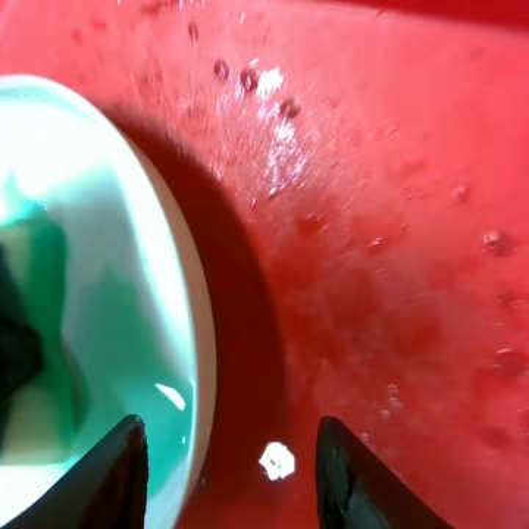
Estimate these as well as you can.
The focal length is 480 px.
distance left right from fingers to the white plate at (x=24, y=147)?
0.077 m left
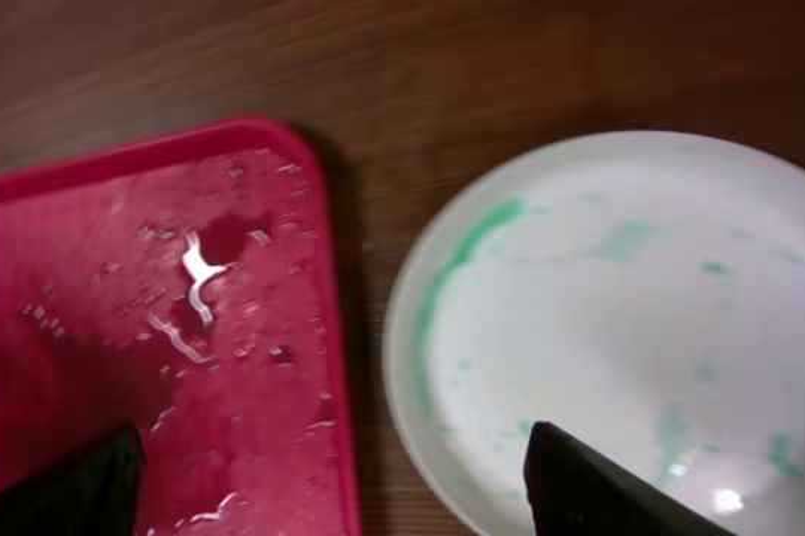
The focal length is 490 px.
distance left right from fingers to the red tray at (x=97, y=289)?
0.152 m left
